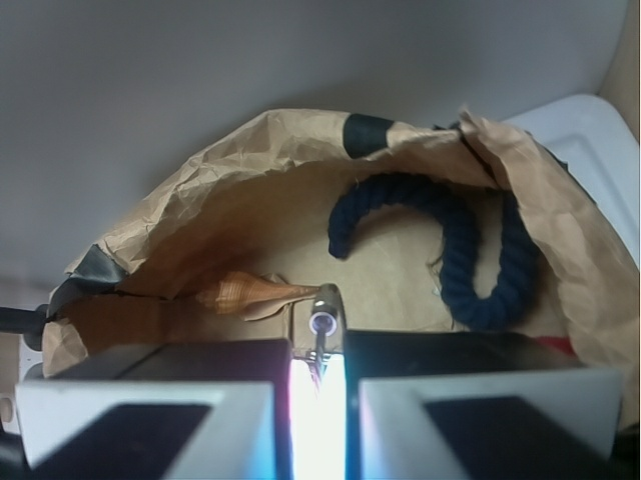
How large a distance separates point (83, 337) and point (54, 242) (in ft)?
0.423

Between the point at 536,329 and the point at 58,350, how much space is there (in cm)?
22.5

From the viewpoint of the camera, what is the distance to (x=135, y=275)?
0.645ft

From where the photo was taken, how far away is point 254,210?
210 mm

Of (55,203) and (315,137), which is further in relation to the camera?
(55,203)

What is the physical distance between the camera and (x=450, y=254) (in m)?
0.179

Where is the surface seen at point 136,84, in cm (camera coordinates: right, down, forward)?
(-7.6, -7.2, 14.4)

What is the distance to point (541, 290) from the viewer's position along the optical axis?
15.8 centimetres

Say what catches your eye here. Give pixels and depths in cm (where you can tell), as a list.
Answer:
- seashell (246, 293): 20.9 cm
- keys (325, 311)

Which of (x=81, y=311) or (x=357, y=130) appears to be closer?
(x=357, y=130)

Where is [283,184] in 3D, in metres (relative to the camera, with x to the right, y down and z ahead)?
(-0.012, -0.034, 0.187)

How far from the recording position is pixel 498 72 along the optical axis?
170mm

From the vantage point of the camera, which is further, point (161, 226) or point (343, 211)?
point (343, 211)

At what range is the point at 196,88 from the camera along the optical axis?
15.1 cm

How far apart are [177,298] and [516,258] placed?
0.222m

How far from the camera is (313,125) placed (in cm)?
13.0

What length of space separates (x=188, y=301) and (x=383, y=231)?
15.3cm

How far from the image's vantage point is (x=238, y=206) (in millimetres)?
196
